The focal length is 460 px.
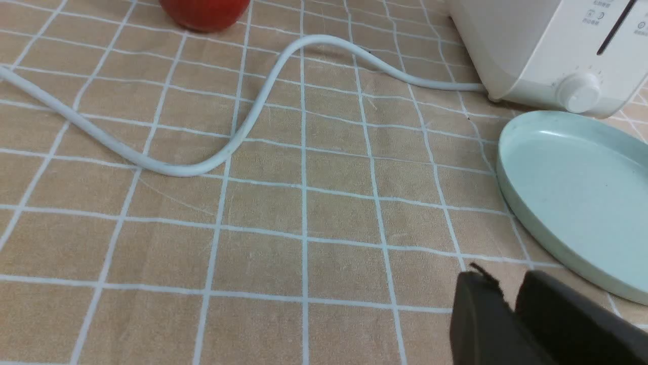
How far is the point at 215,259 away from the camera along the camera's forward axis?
22.8 cm

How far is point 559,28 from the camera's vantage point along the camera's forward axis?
343 mm

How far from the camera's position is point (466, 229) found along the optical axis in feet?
0.994

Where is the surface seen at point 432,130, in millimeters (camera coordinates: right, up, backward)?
(85, 47, -374)

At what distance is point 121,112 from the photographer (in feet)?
0.909

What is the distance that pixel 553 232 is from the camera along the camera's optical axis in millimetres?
282

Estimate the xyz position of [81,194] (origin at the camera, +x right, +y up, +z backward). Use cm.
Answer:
(-12.3, -0.3, -23.0)

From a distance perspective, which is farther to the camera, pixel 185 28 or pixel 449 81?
pixel 449 81

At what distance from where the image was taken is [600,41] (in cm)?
34.6

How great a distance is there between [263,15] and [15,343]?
1.076 feet

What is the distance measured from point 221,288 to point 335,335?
0.059 meters

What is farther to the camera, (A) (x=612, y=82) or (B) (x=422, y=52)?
(B) (x=422, y=52)

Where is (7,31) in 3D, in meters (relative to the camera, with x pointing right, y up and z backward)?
(-0.206, 0.101, -0.294)

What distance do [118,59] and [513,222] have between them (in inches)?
11.57

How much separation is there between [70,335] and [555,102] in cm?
38.3

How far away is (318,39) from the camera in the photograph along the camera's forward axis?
0.387 metres

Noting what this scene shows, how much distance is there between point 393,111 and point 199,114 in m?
0.158

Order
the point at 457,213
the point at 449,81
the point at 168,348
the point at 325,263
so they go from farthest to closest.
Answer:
the point at 449,81 → the point at 457,213 → the point at 325,263 → the point at 168,348

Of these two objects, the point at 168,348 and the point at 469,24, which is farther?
the point at 469,24

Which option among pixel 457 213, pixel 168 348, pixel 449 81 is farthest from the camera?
pixel 449 81

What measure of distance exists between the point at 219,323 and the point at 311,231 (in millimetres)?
76

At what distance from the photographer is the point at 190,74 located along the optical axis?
12.73 inches

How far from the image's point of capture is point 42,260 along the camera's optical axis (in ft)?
0.659
